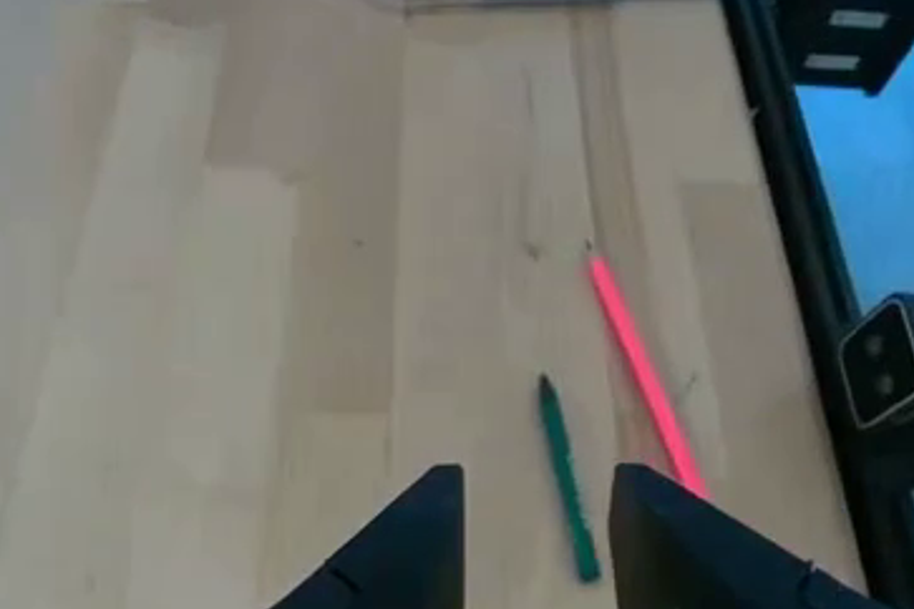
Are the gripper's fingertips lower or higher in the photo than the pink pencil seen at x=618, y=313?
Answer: lower
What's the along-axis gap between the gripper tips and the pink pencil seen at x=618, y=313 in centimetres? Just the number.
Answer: 26.1
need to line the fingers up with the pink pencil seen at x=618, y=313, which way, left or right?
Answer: right
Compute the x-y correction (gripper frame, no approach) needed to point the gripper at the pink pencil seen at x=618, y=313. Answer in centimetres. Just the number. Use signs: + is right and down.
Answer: (6.0, 4.4)
